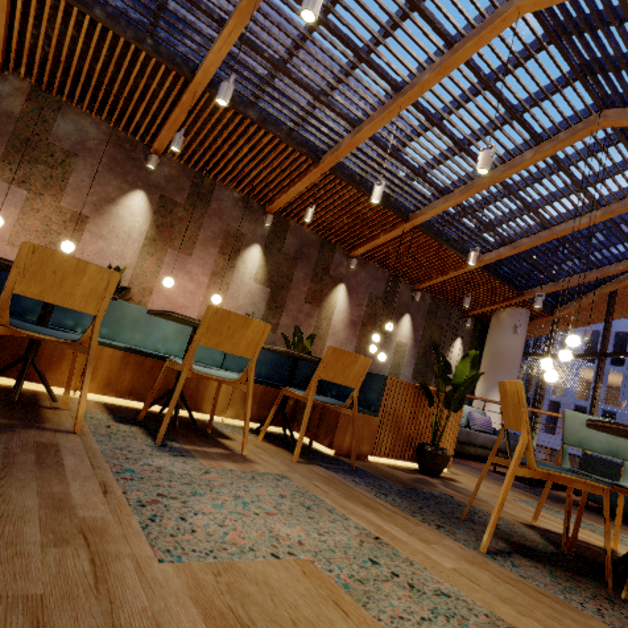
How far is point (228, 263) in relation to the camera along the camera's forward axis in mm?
9674

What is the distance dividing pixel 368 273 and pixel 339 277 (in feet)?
3.43

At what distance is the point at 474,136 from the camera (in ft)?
25.8

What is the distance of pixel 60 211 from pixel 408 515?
26.6 feet

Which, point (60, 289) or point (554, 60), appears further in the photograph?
point (554, 60)

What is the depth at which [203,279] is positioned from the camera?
30.7 feet

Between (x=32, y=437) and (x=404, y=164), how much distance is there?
808cm

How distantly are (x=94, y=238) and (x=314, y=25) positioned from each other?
5.38m

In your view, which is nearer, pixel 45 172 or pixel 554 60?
pixel 554 60

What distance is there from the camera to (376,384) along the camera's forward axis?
4.03 m

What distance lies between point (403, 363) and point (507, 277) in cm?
401

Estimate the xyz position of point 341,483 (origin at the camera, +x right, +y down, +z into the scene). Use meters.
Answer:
(0.18, 1.07, 2.64)

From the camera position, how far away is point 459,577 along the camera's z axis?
5.20 feet

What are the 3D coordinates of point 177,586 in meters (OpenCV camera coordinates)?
(-0.33, 0.67, 1.05)

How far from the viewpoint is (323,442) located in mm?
3754

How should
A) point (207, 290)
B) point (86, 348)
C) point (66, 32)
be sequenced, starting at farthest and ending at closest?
1. point (207, 290)
2. point (66, 32)
3. point (86, 348)

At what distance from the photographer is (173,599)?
100cm

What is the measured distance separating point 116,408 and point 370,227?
846cm

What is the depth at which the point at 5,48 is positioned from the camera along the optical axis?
285 inches

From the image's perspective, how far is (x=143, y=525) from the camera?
1.34 meters

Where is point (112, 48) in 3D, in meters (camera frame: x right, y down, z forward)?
(-3.22, -4.28, 7.01)

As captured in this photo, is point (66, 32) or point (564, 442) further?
point (66, 32)

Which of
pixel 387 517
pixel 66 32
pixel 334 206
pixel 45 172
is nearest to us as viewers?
pixel 387 517
